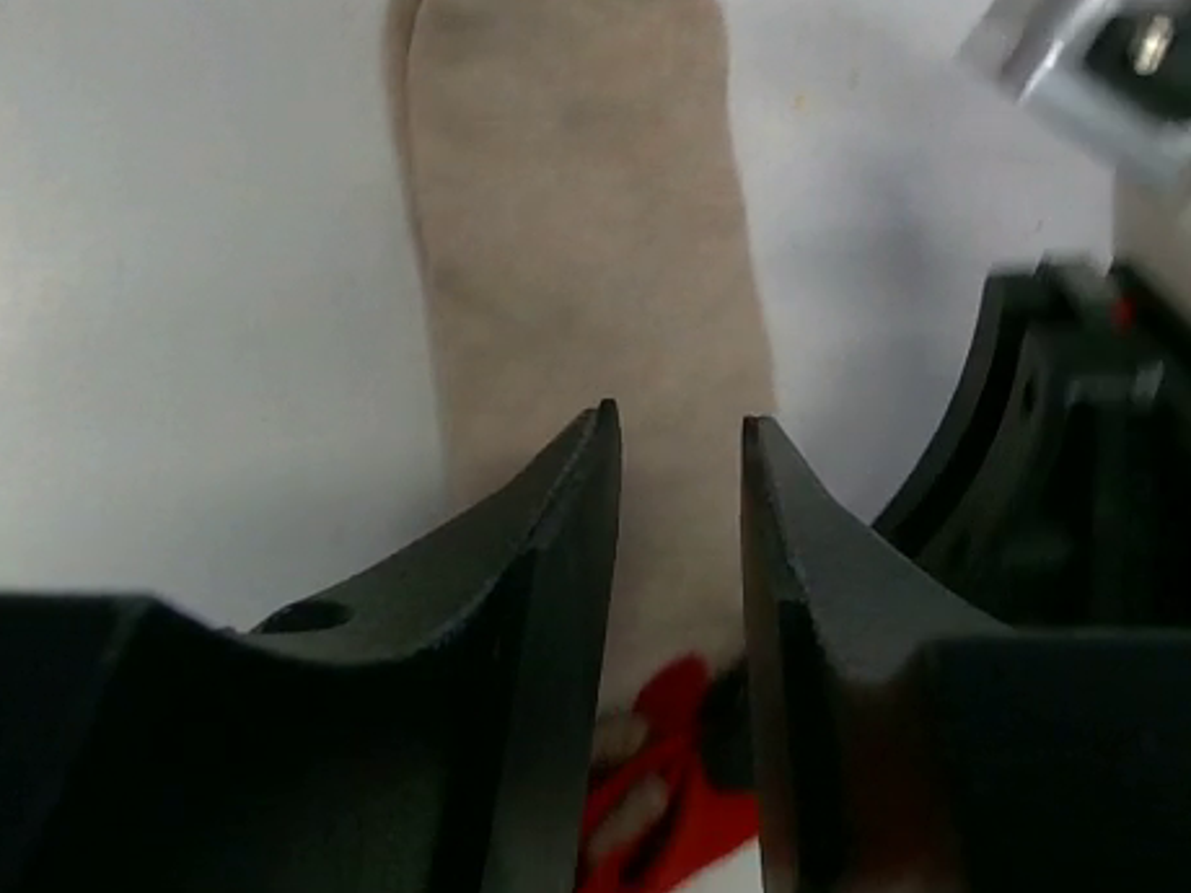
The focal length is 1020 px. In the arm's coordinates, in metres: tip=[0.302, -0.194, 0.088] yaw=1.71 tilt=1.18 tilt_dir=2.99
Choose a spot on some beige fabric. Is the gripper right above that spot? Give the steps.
Beige fabric: at (557, 47)
Going straight down, the gripper lands at: (480, 458)
Error right in the picture ≈ 0.011 m
Error up in the picture ≈ 0.092 m
Picture right, in the arm's axes = (cos(yaw), sin(yaw)) = (cos(1.71), sin(1.71)) = (-0.139, 0.990)
Picture up, in the arm's axes = (-sin(yaw), cos(yaw)) = (-0.990, -0.139)
Move = error right × picture right + error up × picture up = 0.011 × (-0.139, 0.990) + 0.092 × (-0.990, -0.139) = (-0.093, -0.002) m
Target = tip + move = (0.302, -0.194) + (-0.093, -0.002) = (0.209, -0.196) m
Distance to move = √((-0.093)² + (-0.002)²) = 0.093 m
Lined up (within 0.02 m)? 0.093 ≥ 0.02, so no
